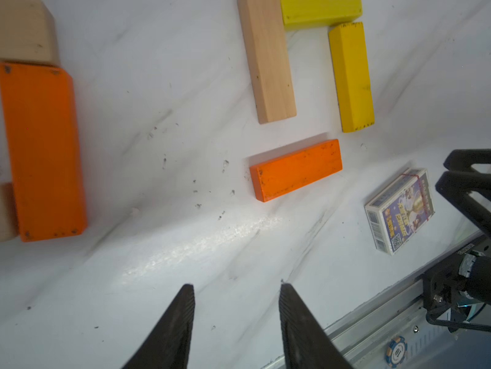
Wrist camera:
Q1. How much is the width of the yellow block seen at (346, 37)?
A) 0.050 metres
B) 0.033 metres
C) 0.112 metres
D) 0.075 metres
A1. B

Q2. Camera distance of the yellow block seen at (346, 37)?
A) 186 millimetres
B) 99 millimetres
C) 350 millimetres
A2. A

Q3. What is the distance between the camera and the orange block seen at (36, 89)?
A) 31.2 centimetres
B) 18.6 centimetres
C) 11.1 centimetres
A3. C

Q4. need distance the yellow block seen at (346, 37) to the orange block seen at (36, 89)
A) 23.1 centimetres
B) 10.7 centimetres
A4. A

